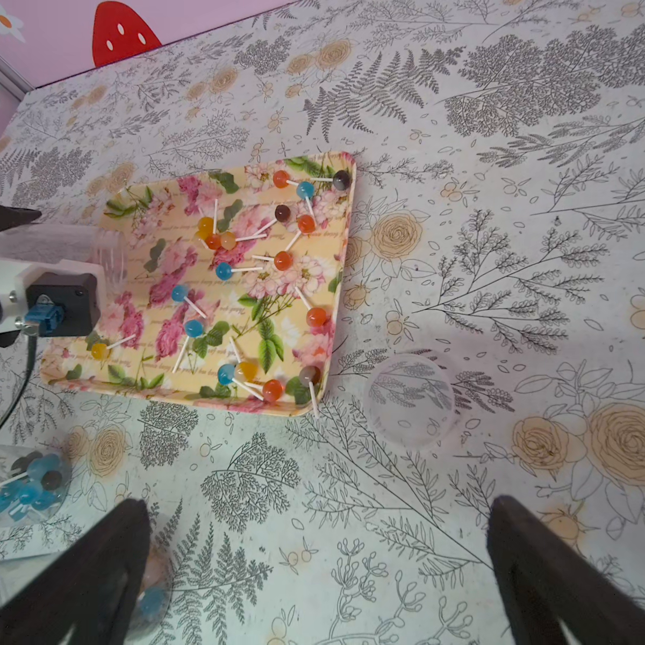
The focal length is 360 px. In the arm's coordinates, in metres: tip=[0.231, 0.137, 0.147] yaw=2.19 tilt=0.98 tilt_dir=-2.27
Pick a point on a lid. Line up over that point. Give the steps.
Lid: at (409, 397)
Spot straight below the gripper: (399, 519)
Error right in the image ≈ 0.013 m
Error up in the image ≈ 0.066 m
Image right, in the arm's axes = (cos(yaw), sin(yaw)) = (cos(2.19), sin(2.19)) = (-0.580, 0.814)
Image up, in the arm's axes = (-sin(yaw), cos(yaw)) = (-0.814, -0.580)
Move = error right × image right + error up × image up = 0.013 × (-0.580, 0.814) + 0.066 × (-0.814, -0.580) = (-0.061, -0.028) m
Target = tip + move = (0.231, 0.137) + (-0.061, -0.028) = (0.170, 0.109) m
Distance to move = √((-0.061)² + (-0.028)²) = 0.067 m
Lined up to begin with (within 0.02 m)? 0.067 ≥ 0.02, so no
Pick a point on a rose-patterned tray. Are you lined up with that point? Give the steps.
Rose-patterned tray: at (255, 310)
Spot straight below the gripper: (399, 519)
Error right in the image ≈ -0.103 m
Error up in the image ≈ 0.143 m
Image right, in the arm's axes = (cos(yaw), sin(yaw)) = (cos(2.19), sin(2.19)) = (-0.580, 0.814)
Image up, in the arm's axes = (-sin(yaw), cos(yaw)) = (-0.814, -0.580)
Move = error right × image right + error up × image up = -0.103 × (-0.580, 0.814) + 0.143 × (-0.814, -0.580) = (-0.057, -0.167) m
Target = tip + move = (0.231, 0.137) + (-0.057, -0.167) = (0.174, -0.030) m
Distance to move = √((-0.057)² + (-0.167)²) = 0.176 m
Lined up (within 0.02 m)? 0.176 ≥ 0.02, so no
